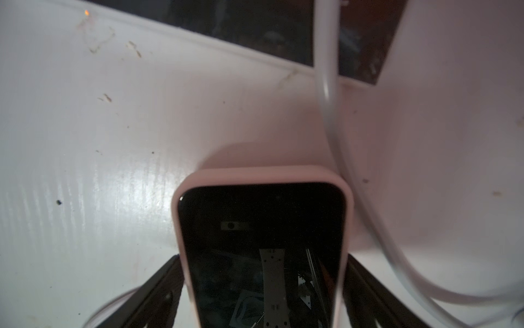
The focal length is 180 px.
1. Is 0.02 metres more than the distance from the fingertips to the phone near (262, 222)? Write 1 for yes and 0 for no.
0
